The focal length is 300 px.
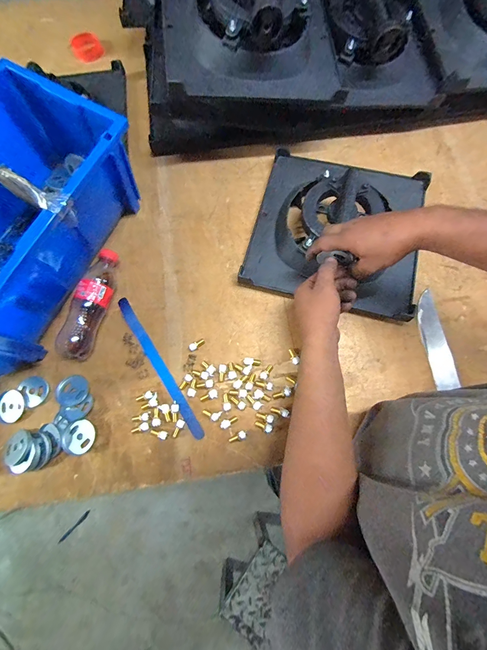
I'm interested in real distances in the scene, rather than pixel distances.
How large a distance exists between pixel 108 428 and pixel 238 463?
0.215 m

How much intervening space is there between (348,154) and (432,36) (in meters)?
0.246

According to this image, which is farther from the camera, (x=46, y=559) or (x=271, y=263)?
(x=46, y=559)

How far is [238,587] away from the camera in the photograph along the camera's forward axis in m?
0.834

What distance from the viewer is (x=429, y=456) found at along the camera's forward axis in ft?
0.906

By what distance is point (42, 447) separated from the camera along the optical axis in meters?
0.458

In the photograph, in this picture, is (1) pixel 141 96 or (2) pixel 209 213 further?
(1) pixel 141 96

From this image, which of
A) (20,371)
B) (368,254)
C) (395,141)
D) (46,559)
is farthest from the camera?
(46,559)

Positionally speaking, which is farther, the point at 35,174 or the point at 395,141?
the point at 395,141

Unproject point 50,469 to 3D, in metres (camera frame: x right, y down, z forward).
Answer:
(-0.296, 0.221, 0.453)

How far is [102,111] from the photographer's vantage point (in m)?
0.432

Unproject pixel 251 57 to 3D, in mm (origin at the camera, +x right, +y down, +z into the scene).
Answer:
(13, -421, 466)

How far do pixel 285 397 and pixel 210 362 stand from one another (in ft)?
0.441

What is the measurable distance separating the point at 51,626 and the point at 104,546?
23.0cm

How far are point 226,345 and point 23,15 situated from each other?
3.272ft

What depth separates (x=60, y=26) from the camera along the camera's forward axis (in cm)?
72.8

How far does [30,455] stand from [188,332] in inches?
12.02

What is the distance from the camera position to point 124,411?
48.2 cm

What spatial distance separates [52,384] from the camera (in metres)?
0.495

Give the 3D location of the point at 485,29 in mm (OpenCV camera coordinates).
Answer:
(460, -561, 562)

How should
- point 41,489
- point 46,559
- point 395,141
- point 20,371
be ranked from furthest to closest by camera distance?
1. point 46,559
2. point 395,141
3. point 20,371
4. point 41,489

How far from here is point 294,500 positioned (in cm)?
30.5

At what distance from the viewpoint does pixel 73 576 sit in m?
1.050
